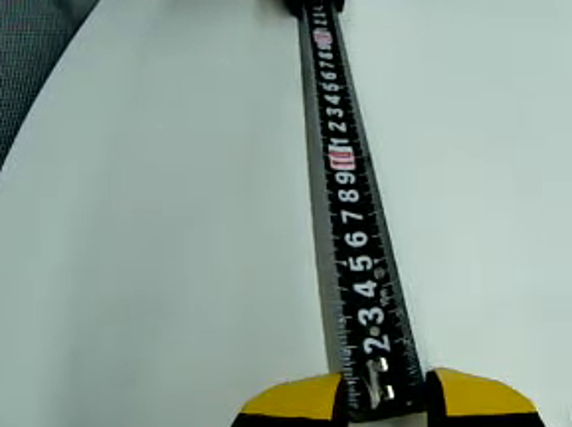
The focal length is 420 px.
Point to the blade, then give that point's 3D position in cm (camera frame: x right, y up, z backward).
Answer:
[341,206], at (2.2, 0.3, -16.4)

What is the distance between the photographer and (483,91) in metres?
0.20

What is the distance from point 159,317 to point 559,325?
0.473 feet

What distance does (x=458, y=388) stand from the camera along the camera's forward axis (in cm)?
8.9

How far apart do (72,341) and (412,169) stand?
0.16 metres

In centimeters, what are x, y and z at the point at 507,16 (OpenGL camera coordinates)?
(15.5, 14.2, -24.7)

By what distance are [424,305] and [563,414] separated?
0.06 metres

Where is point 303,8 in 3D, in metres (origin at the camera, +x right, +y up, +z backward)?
(0.007, 0.139, -0.263)

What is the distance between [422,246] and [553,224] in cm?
5.6

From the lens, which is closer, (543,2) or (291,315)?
(291,315)

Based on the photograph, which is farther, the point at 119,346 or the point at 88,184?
the point at 88,184

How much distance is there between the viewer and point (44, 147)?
0.22 meters

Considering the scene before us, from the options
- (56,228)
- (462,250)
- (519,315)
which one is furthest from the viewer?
(56,228)

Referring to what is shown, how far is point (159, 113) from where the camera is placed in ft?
0.74

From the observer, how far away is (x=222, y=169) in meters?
0.19

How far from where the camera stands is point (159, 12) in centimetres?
31.2

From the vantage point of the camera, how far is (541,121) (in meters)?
0.18

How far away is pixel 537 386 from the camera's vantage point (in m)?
0.11
